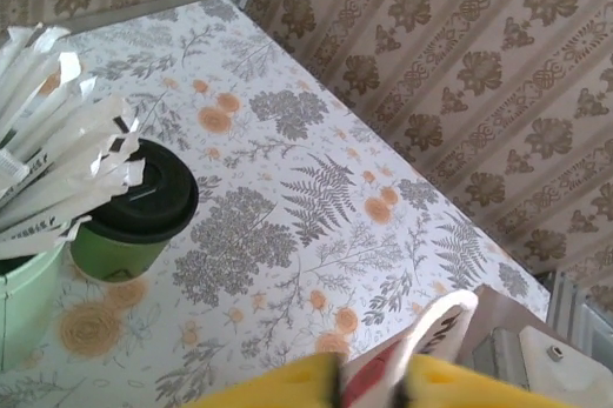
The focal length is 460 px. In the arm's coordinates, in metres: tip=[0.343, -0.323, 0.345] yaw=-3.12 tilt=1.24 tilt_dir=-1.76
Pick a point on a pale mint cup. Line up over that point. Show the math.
Pale mint cup: pixel (15, 300)
Where the gripper would land: below the picture
Gap right in the picture: about -0.100 m
Gap up in the picture: about 0.088 m
Picture right, in the arm's axes = (cos(yaw), sin(yaw)) = (cos(-3.12), sin(-3.12)) = (-1.000, -0.022)
Picture up, in the arm's axes = (-sin(yaw), cos(yaw)) = (0.022, -1.000)
Move = gap right * picture right + gap up * picture up = -0.100 * (-1.000, -0.022) + 0.088 * (0.022, -1.000) = (0.102, -0.086) m
New position = tip + move = (0.343, -0.323) + (0.102, -0.086) = (0.445, -0.409) m
Distance to move = sqrt(0.102^2 + (-0.086)^2) = 0.133 m
Already lined up (within 0.02 m)? 0.133 >= 0.02, so no
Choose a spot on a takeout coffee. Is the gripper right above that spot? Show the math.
Takeout coffee: pixel (131, 232)
Where the gripper would land: below the picture
Gap right in the picture: about -0.061 m
Gap up in the picture: about 0.155 m
Picture right, in the arm's axes = (cos(yaw), sin(yaw)) = (cos(-3.12), sin(-3.12)) = (-1.000, -0.022)
Picture up, in the arm's axes = (-sin(yaw), cos(yaw)) = (0.022, -1.000)
Move = gap right * picture right + gap up * picture up = -0.061 * (-1.000, -0.022) + 0.155 * (0.022, -1.000) = (0.064, -0.154) m
New position = tip + move = (0.343, -0.323) + (0.064, -0.154) = (0.407, -0.477) m
Distance to move = sqrt(0.064^2 + (-0.154)^2) = 0.167 m
Lined up (within 0.02 m)? 0.167 >= 0.02, so no
